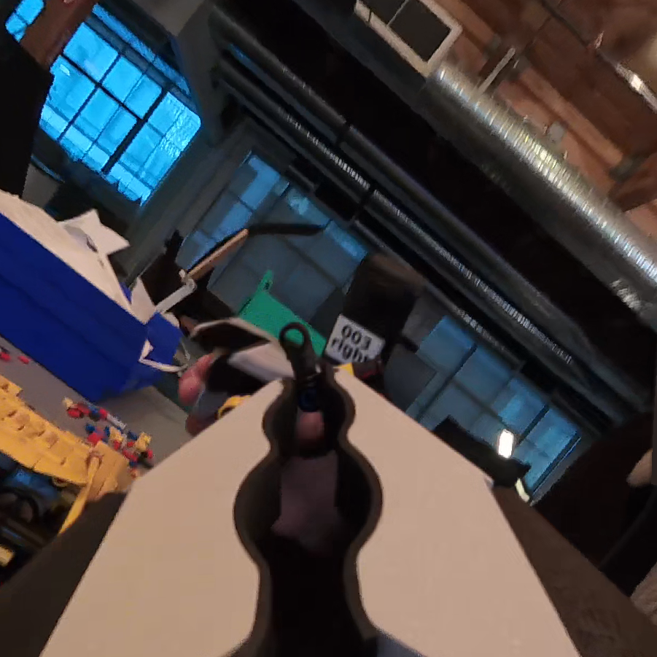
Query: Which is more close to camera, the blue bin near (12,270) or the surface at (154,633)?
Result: The surface at (154,633).
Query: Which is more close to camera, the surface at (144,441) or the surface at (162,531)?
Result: The surface at (162,531).
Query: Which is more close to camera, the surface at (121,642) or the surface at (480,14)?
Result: The surface at (121,642).
